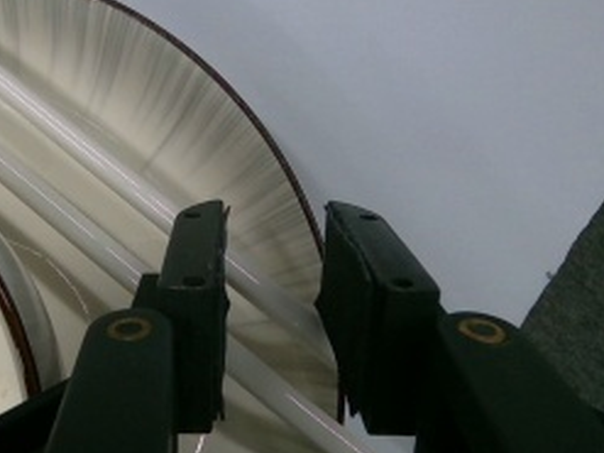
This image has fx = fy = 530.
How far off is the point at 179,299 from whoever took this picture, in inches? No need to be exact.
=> 3in, roughly.
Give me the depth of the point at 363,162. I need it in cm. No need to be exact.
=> Approximately 17cm.
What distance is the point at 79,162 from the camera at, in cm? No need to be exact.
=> Approximately 13cm.
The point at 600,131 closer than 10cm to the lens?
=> No.
